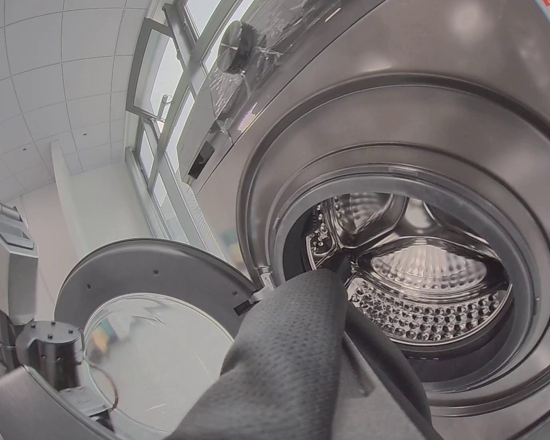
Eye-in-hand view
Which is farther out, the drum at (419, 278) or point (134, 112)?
point (134, 112)
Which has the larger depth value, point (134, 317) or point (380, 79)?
point (134, 317)
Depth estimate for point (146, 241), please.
12.3 inches
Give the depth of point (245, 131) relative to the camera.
9.0 inches
